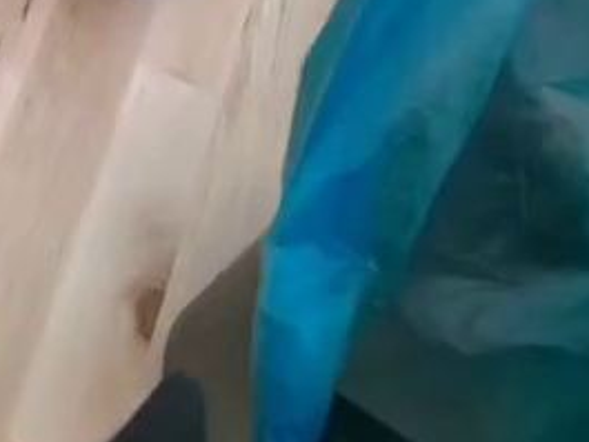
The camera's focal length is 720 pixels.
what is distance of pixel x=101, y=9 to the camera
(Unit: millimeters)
332

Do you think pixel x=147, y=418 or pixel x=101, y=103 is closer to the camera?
pixel x=147, y=418

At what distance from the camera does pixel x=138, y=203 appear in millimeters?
313

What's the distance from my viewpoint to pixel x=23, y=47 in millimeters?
308

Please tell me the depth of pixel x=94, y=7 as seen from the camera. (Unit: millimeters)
331

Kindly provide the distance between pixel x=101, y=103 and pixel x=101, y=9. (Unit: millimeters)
47

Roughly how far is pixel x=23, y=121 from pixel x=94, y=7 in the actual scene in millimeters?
68

